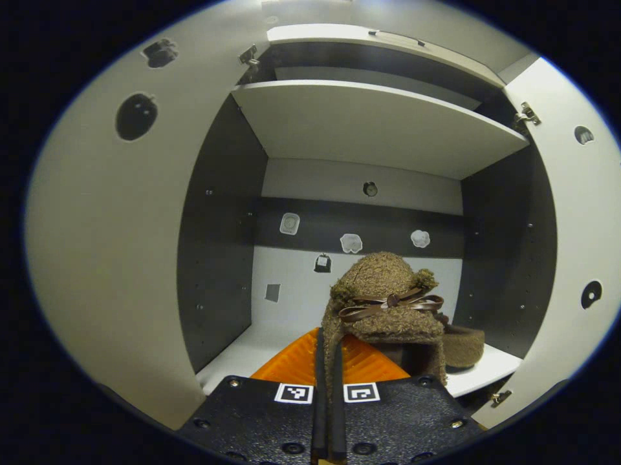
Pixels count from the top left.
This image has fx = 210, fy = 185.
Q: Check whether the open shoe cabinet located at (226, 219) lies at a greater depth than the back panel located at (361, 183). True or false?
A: false
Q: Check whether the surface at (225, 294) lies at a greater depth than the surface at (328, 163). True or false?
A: false
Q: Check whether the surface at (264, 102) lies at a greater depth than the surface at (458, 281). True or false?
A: false
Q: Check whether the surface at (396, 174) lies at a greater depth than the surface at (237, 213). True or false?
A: true
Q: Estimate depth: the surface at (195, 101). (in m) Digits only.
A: 0.130
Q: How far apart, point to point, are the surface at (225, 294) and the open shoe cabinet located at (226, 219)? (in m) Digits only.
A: 0.133
